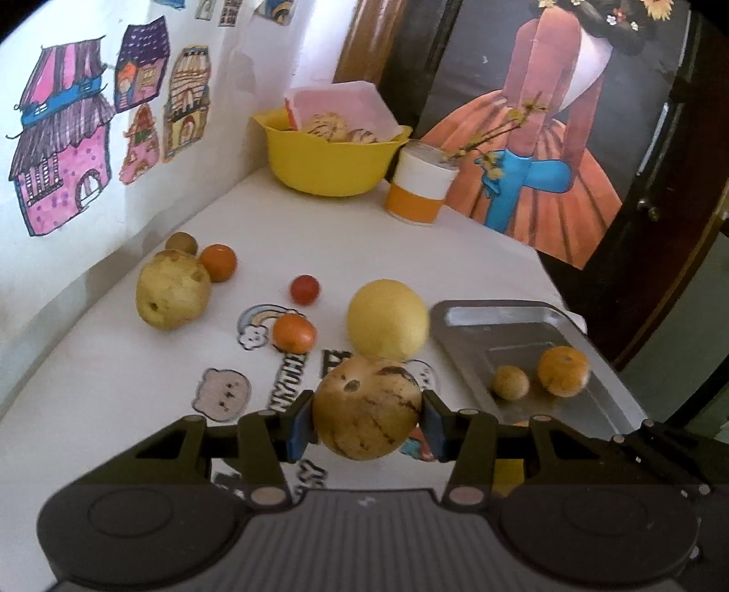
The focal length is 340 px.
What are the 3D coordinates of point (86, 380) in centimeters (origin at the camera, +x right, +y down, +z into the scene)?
(-17.6, 4.0, 15.4)

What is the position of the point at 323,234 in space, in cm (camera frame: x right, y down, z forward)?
(-4.9, -9.0, 36.8)

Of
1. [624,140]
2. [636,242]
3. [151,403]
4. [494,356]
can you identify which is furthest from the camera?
[636,242]

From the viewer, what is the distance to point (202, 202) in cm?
34.2

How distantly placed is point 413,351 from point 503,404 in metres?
0.091

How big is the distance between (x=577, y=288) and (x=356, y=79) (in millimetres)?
854

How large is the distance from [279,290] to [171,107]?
186mm

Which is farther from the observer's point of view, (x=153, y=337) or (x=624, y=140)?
(x=624, y=140)

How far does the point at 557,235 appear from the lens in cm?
80.4

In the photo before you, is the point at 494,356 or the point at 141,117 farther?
the point at 494,356

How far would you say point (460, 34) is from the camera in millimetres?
530

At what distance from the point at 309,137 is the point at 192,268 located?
0.235 m

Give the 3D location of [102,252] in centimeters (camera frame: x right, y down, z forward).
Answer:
(-18.7, -4.4, 18.2)

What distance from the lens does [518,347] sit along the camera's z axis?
30.7cm

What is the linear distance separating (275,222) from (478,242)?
30.1 centimetres

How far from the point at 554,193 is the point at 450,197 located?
28.0 centimetres

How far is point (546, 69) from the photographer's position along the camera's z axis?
543mm

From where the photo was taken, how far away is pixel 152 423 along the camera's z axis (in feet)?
0.510

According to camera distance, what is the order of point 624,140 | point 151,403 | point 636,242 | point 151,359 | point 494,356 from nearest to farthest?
point 151,403, point 151,359, point 494,356, point 624,140, point 636,242

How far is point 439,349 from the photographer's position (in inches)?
10.85

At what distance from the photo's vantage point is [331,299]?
285mm

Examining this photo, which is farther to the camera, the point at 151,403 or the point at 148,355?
the point at 148,355

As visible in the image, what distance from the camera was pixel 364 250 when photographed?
0.366 m
